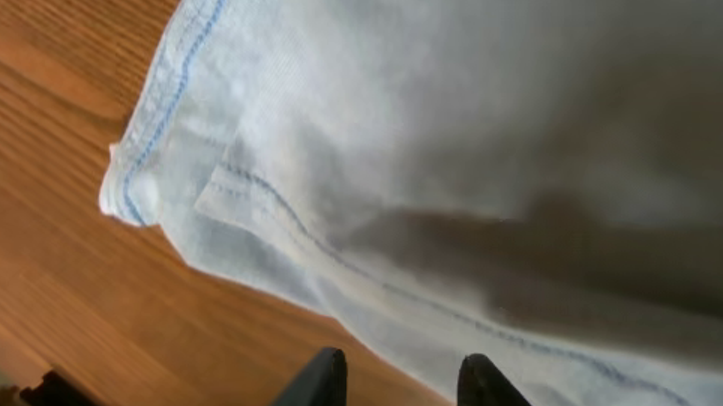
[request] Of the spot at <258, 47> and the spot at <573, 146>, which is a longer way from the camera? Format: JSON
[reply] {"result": "spot at <258, 47>"}
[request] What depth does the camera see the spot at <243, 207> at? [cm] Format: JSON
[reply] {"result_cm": 14.9}
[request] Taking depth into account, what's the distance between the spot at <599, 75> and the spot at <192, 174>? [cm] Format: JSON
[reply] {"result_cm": 11.4}
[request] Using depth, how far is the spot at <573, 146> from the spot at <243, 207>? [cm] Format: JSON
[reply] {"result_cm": 9.5}
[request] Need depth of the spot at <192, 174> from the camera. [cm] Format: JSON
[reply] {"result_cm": 15.0}
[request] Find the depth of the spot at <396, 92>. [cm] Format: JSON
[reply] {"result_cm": 11.3}
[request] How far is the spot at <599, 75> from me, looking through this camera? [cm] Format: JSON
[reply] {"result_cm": 8.9}
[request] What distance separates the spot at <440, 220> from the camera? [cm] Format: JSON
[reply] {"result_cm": 12.1}
